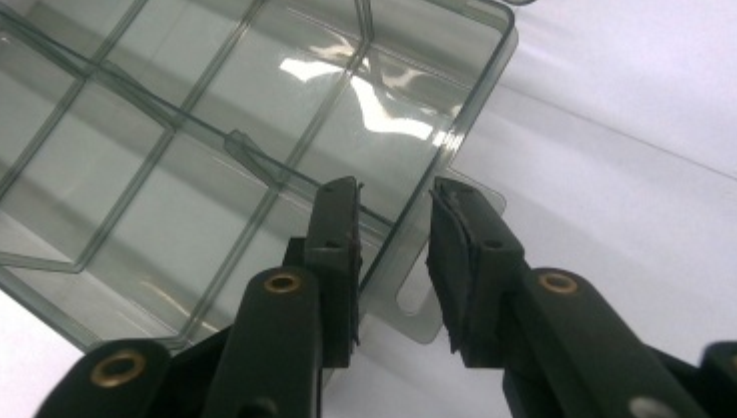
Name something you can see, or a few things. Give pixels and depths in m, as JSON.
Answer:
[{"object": "box", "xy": [137, 167], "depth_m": 0.158}]

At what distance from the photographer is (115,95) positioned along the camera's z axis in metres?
0.165

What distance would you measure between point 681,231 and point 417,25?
0.106 m

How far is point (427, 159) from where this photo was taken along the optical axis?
146 mm

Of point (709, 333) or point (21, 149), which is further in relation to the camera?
point (21, 149)

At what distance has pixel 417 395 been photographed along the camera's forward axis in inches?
5.17

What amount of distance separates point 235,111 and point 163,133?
0.028 metres

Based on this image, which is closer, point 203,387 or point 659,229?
point 203,387

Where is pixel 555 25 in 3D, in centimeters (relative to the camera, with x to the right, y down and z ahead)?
(6.6, -6.5, 15.3)

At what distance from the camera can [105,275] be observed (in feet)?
0.495

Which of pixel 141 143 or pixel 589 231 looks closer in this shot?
pixel 589 231

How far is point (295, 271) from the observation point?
7.5cm

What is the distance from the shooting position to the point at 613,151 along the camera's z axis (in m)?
0.141

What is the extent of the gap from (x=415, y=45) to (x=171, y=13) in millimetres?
100

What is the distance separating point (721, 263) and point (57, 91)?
242mm

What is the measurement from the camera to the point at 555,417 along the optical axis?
6.3cm

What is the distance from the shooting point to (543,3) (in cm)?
15.5

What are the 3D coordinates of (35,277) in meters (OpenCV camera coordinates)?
(-0.101, 0.021, 0.129)
